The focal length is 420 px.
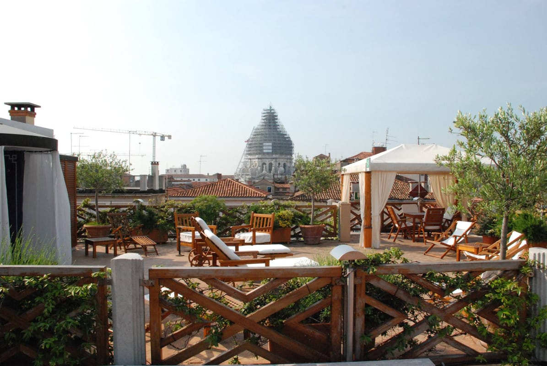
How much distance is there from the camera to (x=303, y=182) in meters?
10.5

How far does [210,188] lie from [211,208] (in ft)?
95.8

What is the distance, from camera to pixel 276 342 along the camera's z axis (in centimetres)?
312

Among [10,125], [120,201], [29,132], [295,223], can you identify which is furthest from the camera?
[120,201]

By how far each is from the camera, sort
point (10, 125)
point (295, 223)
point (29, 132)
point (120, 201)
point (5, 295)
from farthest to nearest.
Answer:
point (120, 201)
point (295, 223)
point (10, 125)
point (29, 132)
point (5, 295)

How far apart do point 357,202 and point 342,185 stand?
134cm

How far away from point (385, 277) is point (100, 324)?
2135 millimetres

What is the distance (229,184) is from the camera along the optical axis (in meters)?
38.4

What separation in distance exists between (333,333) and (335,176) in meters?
8.07

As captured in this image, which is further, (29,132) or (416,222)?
(416,222)

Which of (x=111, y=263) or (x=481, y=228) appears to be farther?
(x=481, y=228)

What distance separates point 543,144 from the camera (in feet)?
13.8

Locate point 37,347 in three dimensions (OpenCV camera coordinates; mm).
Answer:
(-1688, 1176, 3016)

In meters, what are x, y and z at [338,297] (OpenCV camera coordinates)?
(0.48, 0.85, 3.12)

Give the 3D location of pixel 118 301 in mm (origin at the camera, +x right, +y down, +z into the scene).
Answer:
(-1075, 819, 2922)

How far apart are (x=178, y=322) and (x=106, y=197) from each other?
21259mm

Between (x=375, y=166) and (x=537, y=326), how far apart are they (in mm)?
6086

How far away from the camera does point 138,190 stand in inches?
1041

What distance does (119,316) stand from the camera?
9.61 feet

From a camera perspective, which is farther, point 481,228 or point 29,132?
point 481,228

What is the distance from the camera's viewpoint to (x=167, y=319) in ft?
14.2

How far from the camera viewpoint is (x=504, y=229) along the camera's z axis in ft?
14.7

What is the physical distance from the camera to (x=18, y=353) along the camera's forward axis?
306 centimetres
